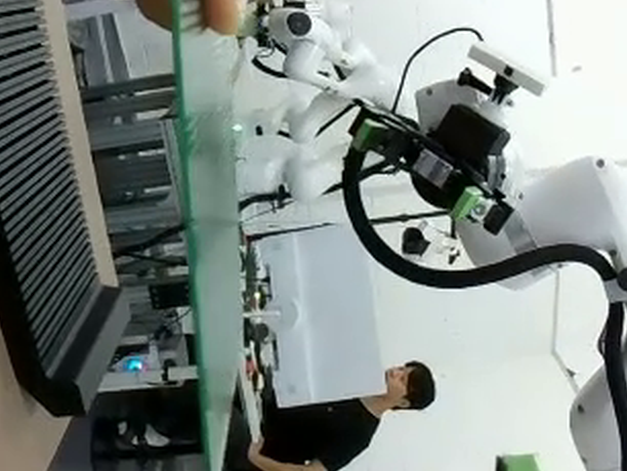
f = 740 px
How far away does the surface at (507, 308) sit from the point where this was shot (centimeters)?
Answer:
It's roughly 502.5 cm from the lens.
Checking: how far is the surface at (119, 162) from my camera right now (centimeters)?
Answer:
Maybe 253.8 cm.
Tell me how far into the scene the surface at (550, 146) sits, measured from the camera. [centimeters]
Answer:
It's roughly 457.9 cm from the lens.
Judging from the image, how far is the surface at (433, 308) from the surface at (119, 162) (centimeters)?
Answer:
Around 296.9 cm.
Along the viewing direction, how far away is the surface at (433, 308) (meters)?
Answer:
It's roughly 4.993 m from the lens.
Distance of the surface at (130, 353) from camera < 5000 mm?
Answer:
Yes.
